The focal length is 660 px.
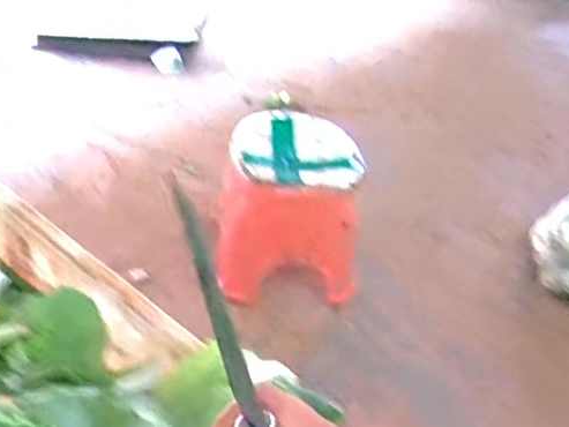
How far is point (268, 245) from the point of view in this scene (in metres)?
1.130

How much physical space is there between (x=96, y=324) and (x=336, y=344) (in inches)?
20.94

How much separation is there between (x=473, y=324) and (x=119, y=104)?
1315 mm

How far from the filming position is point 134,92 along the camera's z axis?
2.031m

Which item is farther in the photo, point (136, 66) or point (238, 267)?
point (136, 66)

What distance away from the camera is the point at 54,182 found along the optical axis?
55.90 inches

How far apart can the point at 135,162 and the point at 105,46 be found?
1.923ft

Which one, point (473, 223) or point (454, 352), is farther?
point (473, 223)

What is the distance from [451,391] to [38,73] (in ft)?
5.204

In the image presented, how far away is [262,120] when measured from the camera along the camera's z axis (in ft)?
4.044

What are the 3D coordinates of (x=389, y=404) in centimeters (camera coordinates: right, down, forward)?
(16.9, 30.7, 106.0)

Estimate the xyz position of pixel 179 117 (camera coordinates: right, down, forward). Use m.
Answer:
(-0.280, -0.257, 1.761)

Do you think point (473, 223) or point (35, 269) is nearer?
point (35, 269)

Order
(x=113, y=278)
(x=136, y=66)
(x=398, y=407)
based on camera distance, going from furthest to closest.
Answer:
(x=136, y=66) → (x=398, y=407) → (x=113, y=278)

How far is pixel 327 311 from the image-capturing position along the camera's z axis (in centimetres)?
112.7

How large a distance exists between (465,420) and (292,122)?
600 millimetres

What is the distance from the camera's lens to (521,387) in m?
1.104

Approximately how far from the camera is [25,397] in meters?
0.575

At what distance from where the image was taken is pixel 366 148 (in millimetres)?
1806

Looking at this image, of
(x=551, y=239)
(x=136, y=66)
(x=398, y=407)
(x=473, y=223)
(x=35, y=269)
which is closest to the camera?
(x=35, y=269)

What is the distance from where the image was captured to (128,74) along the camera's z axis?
2.007m

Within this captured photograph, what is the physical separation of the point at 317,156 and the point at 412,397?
0.458 meters

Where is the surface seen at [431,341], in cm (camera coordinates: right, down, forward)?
(25.1, 21.9, 112.9)
